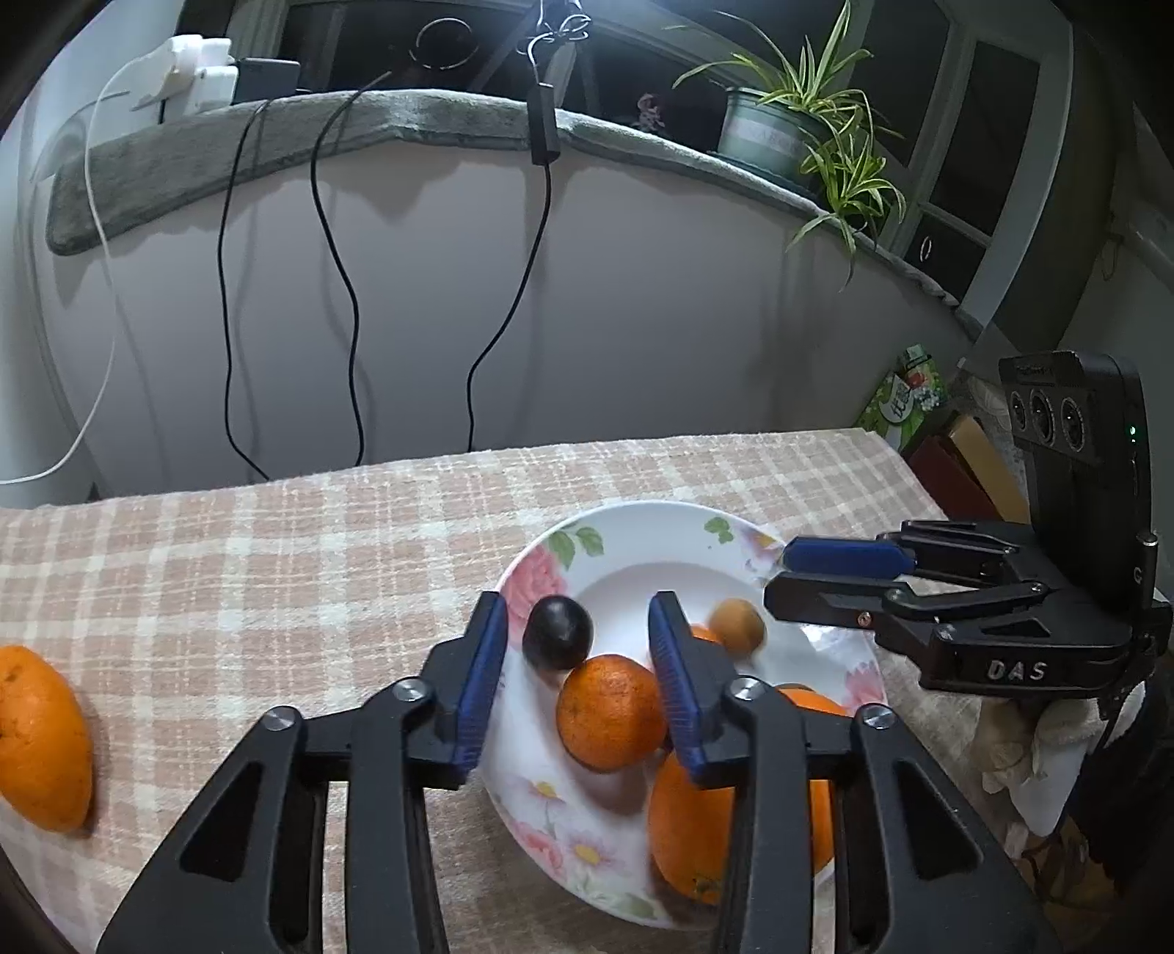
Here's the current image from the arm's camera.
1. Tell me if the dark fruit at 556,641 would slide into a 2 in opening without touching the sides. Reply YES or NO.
YES
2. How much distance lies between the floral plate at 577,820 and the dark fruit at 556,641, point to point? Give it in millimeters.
It's about 60 mm.
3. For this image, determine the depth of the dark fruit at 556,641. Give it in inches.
Somewhere near 5 in.
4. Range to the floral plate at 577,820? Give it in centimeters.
The depth is 11 cm.
